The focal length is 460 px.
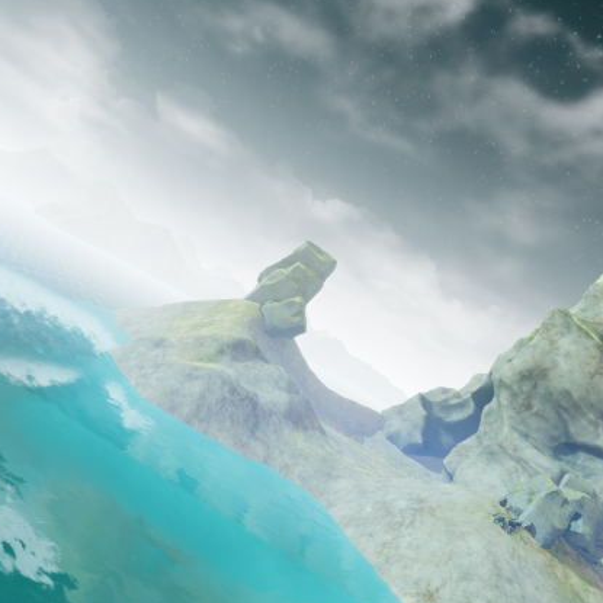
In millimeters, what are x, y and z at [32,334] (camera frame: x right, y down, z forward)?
(-34886, 4355, 57670)

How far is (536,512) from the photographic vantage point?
3872cm

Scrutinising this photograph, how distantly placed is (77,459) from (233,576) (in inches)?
532

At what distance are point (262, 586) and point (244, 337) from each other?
1117 inches

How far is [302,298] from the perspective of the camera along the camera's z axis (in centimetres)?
7521

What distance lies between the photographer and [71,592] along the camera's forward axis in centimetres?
2566

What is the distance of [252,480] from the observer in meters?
39.7

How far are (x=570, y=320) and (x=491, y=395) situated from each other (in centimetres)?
1548

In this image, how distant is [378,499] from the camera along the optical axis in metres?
40.3

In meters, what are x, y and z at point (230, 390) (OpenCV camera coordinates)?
(-7.01, 8.27, 44.84)

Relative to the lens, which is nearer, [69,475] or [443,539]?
[69,475]

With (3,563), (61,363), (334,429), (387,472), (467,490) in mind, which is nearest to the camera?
(3,563)

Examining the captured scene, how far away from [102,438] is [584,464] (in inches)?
1691

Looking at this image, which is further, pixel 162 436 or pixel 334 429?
pixel 334 429

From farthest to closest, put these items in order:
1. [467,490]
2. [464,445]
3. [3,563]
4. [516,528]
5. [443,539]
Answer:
1. [464,445]
2. [467,490]
3. [516,528]
4. [443,539]
5. [3,563]

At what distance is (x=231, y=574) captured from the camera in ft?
98.1

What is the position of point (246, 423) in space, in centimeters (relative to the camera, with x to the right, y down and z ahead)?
(-537, 1109, 4411)

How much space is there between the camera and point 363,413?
2876 inches

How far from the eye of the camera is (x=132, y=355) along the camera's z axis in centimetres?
4687

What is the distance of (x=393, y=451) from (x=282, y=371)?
879 inches

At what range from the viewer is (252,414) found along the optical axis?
148ft

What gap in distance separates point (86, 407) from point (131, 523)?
10.8m

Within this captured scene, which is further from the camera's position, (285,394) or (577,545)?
(285,394)
